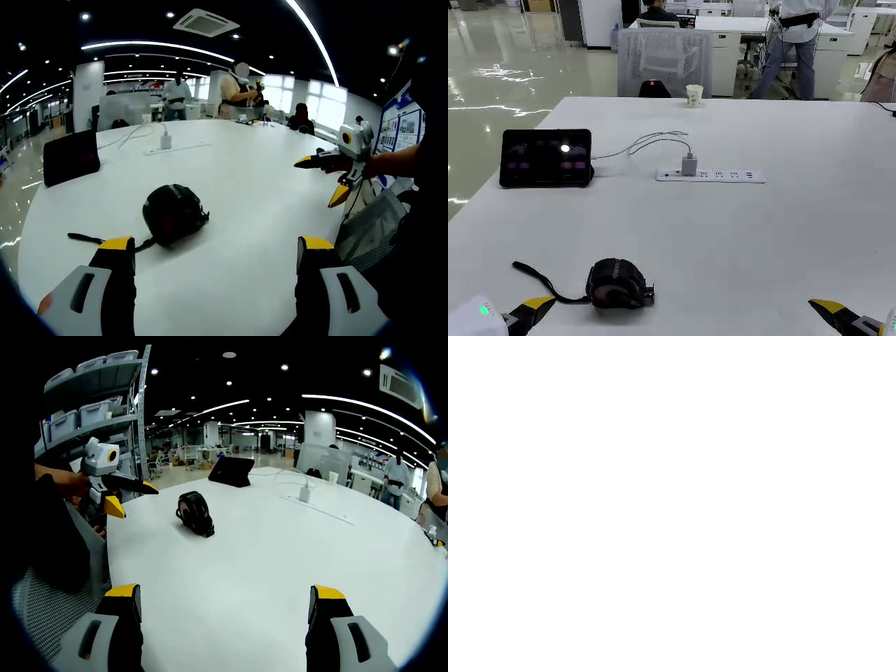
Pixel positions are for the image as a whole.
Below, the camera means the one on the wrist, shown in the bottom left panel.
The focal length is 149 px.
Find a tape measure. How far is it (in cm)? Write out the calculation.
Location: (196, 514)
Edge pixels: (186, 493), (200, 535)
Size in pixels = sqrt((200 - 186)^2 + (535 - 493)^2) = 44 px
Physical size ≈ 10.1 cm
Distance from the camera = focal length * physical size / size in pixels = 149 * 10.1 / 44 = 34.2 cm
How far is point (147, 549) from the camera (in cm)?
28.2
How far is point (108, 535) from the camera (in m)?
0.33
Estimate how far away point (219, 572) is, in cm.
23.2
